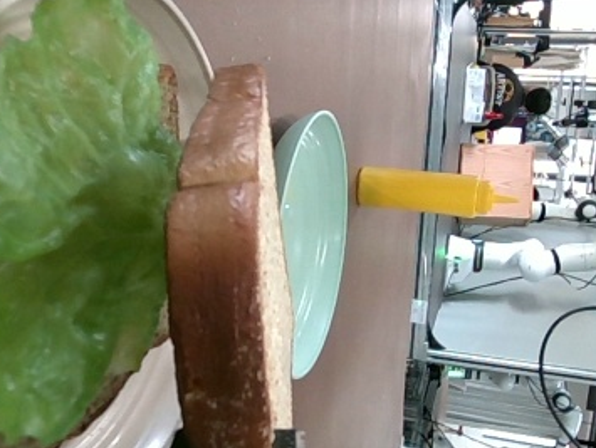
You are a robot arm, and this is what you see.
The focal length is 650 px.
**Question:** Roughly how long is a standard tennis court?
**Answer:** About 24 metres (78 feet).

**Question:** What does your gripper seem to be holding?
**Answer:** It seems to be holding a slice of bread with a brown crust.

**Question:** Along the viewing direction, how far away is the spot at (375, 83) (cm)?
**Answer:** Close to 82.6 centimeters.

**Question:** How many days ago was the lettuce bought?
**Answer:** I can't tell from the photo when the lettuce was bought.

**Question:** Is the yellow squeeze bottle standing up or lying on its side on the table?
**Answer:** It's standing upright on the table, though the picture itself is turned sideways.

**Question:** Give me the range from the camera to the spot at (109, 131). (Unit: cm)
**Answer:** The camera is 16.6 centimeters from the spot at (109, 131).

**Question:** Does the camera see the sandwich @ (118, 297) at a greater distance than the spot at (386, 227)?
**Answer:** No

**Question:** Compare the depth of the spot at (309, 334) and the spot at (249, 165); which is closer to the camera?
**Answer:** The spot at (249, 165) sits closer.

